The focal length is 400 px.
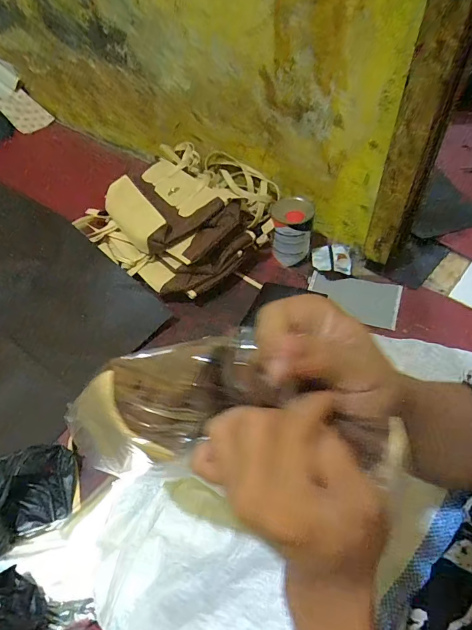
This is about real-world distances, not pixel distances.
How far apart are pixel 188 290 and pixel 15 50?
1482mm

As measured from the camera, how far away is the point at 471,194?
928 mm

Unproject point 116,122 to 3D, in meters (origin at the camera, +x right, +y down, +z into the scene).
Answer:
(-0.434, -0.701, 1.443)

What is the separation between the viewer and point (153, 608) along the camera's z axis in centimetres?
46.7

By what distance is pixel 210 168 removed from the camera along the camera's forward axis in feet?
3.796

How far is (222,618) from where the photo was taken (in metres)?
0.397

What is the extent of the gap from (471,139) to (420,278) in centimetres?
33.8

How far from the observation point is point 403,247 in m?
0.991

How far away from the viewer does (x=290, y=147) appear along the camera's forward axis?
98.3cm

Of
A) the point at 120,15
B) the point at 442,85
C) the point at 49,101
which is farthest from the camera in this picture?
the point at 49,101

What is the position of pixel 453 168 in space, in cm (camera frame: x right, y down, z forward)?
(46.8, -31.5, 85.4)

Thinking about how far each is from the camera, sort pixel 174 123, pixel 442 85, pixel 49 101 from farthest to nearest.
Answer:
pixel 49 101 > pixel 174 123 > pixel 442 85

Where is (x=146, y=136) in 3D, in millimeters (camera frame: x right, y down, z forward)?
(-311, -623, 1384)

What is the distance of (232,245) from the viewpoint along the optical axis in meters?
0.958

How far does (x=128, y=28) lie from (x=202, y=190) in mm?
528

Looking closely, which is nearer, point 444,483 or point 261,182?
point 444,483

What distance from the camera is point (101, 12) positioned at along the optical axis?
3.658ft

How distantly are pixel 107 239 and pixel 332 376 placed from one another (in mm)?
969

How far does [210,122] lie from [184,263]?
1.620ft

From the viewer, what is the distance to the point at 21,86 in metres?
1.783

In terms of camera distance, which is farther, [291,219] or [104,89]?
[104,89]

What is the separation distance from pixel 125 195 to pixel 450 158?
0.790 m
